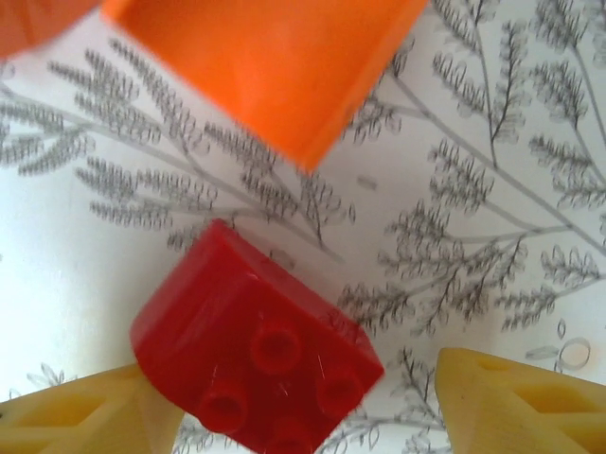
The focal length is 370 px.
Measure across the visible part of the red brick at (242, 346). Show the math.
Physical span ≈ 4.8 cm
Edges: (162, 286), (341, 421)
Span in pixels = √((341 - 162)² + (421 - 286)²) = 224 px
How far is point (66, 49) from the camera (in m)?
0.076
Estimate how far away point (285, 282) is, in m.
0.080
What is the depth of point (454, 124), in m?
0.087
